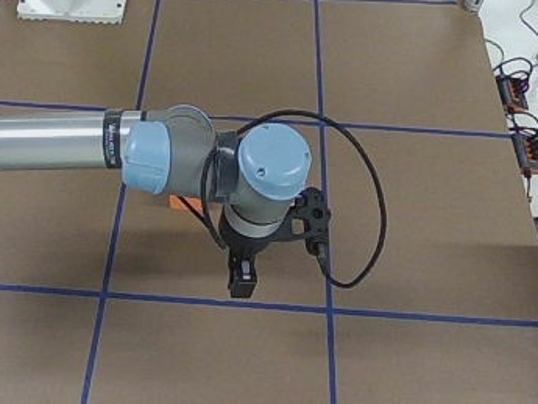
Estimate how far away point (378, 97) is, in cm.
127.9
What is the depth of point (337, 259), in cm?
105.4
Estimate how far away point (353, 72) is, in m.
1.32
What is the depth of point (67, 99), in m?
1.27
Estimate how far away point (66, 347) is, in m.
0.97
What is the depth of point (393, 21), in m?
1.42
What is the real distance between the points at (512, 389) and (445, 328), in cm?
13.0
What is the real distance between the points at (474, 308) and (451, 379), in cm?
13.6
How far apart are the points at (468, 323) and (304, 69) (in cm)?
62.3
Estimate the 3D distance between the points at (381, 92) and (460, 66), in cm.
20.9
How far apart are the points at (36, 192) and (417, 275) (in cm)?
73.6
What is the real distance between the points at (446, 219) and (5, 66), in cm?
100.3
